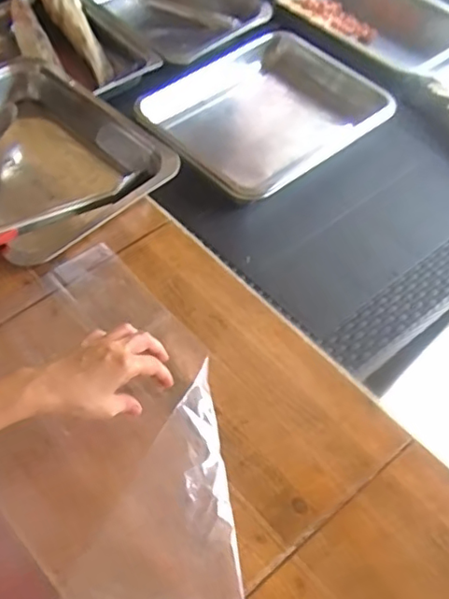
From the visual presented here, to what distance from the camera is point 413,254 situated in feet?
3.118

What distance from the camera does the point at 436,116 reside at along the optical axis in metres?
1.082

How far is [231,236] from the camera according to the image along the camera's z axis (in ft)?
2.967

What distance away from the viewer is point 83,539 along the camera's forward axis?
20.16 inches

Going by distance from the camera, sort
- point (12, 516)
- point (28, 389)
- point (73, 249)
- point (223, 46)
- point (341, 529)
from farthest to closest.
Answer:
point (223, 46) > point (73, 249) > point (341, 529) > point (12, 516) > point (28, 389)

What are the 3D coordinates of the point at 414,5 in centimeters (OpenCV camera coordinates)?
(36.9, -58.8, 136.0)

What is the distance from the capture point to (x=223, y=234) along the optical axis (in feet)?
2.960

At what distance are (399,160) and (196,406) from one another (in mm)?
652

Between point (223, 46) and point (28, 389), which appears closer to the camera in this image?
point (28, 389)

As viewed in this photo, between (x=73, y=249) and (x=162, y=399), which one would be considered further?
(x=73, y=249)

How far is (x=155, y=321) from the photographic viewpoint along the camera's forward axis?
67.1cm

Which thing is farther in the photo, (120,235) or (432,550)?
(120,235)

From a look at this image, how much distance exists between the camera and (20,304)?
65.8 cm

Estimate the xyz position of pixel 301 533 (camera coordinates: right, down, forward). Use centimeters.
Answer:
(7.4, 23.6, 56.4)

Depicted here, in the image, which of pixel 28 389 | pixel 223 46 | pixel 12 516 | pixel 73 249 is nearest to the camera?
pixel 28 389

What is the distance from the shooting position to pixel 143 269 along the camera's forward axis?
0.724 metres

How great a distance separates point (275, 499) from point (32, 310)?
349 mm

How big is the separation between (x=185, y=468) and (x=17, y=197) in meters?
0.460

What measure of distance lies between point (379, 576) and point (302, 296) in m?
0.422

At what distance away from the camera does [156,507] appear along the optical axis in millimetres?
537

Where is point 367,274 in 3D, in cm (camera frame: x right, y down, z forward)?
(20.1, -2.8, 91.0)

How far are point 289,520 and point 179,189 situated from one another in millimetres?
525

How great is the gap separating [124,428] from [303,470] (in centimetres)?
19.4
